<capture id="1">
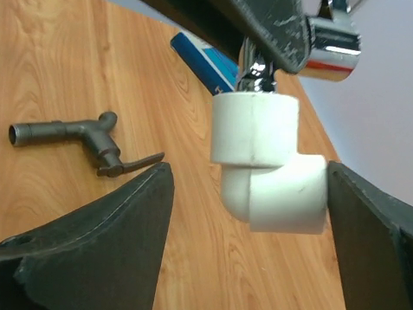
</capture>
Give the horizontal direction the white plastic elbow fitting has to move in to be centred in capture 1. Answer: Left
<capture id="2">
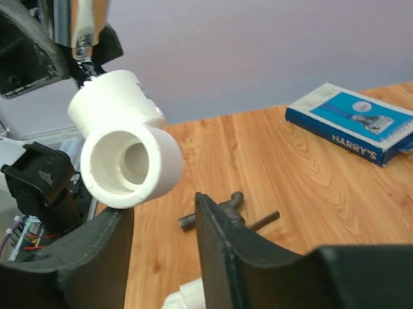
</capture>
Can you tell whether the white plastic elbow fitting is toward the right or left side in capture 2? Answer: Left
